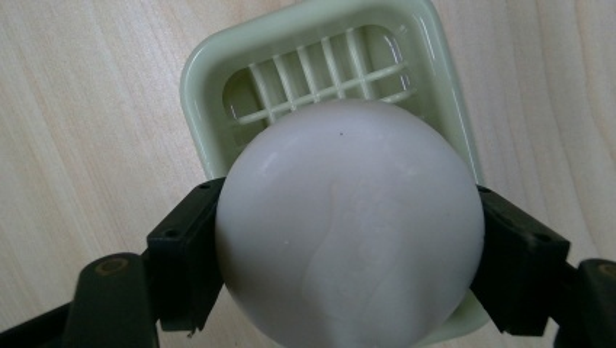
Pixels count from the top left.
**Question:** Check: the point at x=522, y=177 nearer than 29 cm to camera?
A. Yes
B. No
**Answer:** A. Yes

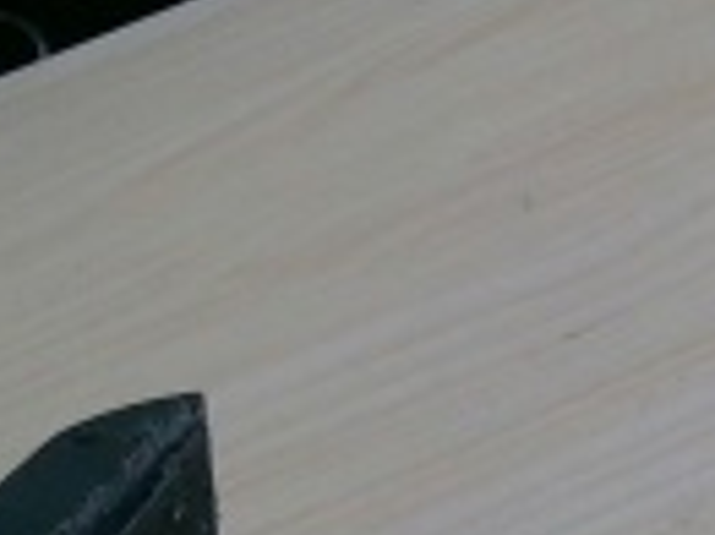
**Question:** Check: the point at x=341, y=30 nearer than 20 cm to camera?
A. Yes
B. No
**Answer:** B. No

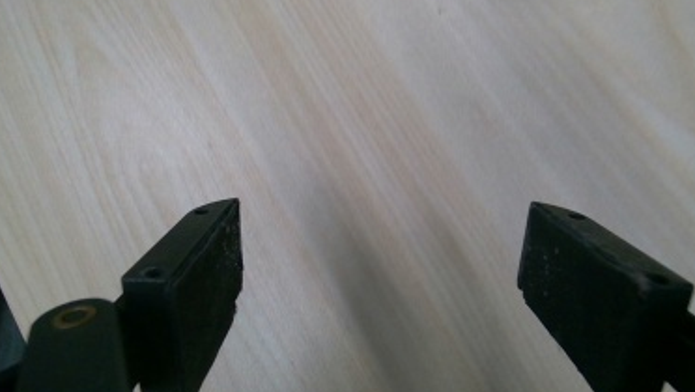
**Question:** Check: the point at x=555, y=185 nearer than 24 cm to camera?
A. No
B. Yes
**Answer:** B. Yes

